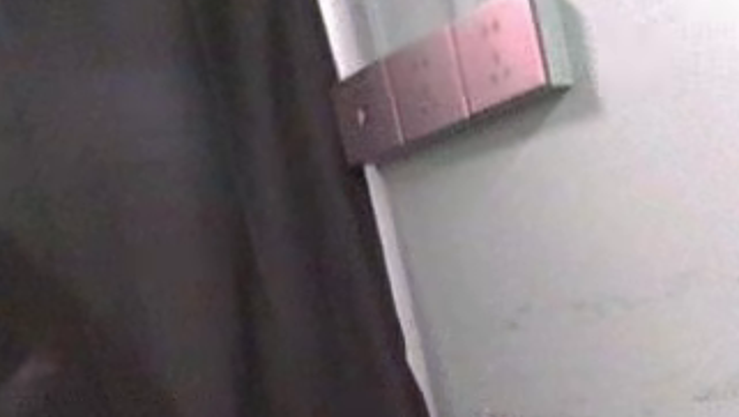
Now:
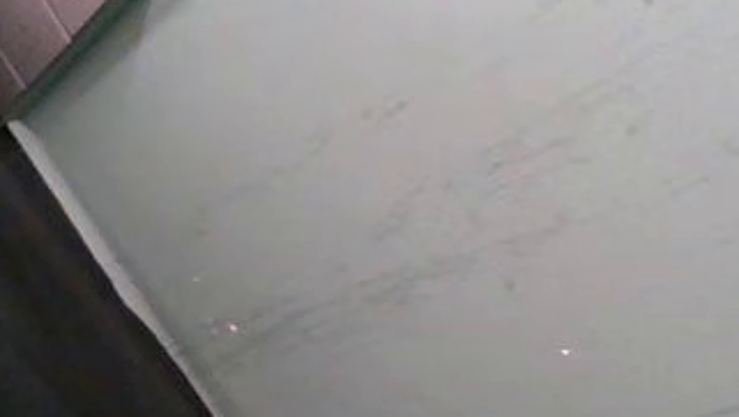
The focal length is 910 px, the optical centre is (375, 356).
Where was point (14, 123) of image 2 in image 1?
[371, 167]
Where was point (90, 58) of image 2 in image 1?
[472, 135]
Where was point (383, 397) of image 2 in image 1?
out of view
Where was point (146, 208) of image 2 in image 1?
[465, 285]
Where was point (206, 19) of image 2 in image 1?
[608, 138]
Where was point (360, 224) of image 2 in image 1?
[688, 378]
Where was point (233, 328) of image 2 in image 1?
out of view
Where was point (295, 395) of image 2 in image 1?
out of view
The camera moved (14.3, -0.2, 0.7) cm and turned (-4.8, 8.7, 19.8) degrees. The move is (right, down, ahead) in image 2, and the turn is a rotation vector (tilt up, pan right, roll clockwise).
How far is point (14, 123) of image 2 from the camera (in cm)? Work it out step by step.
Match in image 1: (371, 167)
Lens distortion: small
Corrected for the turn = (371, 167) rotated by (4.8, -8.7, -19.8) degrees = (153, 121)
Parallax in x = 153 − 14 = 139 px
Pixels from centre = 153 − 375 = -222 px
Depth = (focal length × move right − pixels from centre × move ahead) ÷ parallax = (910 × 14.3 − (-222) × 0.7) ÷ 139 = (13013 − (-155.4)) ÷ 139 = 13168.4 ÷ 139 = 94.7 cm
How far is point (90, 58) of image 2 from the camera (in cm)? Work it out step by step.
Match in image 1: (472, 135)
Lens distortion: small
Corrected for the turn = (472, 135) rotated by (4.8, -8.7, -19.8) degrees = (241, 57)
Parallax in x = 241 − 90 = 151 px
Pixels from centre = 241 − 375 = -134 px
Depth = (focal length × move right − pixels from centre × move ahead) ÷ parallax = (910 × 14.3 − (-134) × 0.7) ÷ 151 = (13013 − (-93.8)) ÷ 151 = 13106.8 ÷ 151 = 86.8 cm
